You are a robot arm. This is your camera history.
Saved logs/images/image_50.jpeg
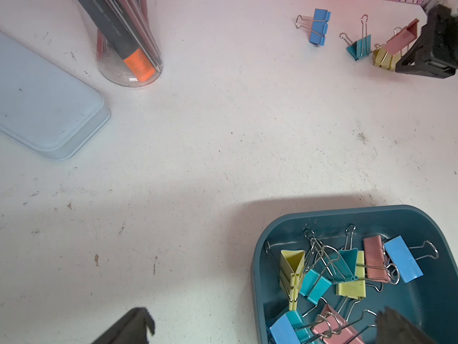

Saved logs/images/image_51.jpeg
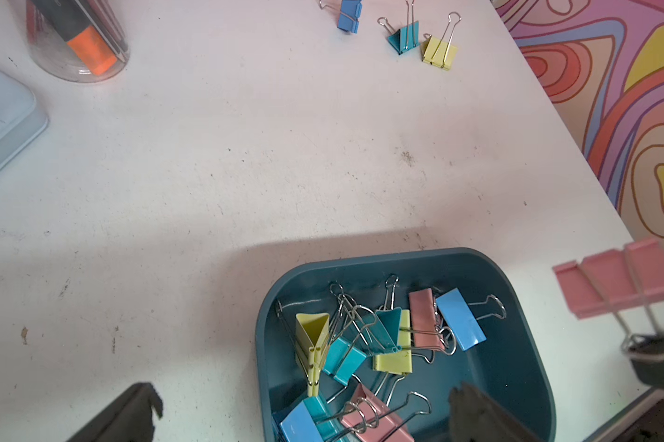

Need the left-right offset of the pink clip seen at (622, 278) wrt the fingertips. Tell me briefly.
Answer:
18.9 cm to the right or so.
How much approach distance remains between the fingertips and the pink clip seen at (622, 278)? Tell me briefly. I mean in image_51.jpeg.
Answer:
Close to 8.9 cm.
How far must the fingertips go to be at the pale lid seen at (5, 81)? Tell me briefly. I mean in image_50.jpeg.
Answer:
35.4 cm, roughly.
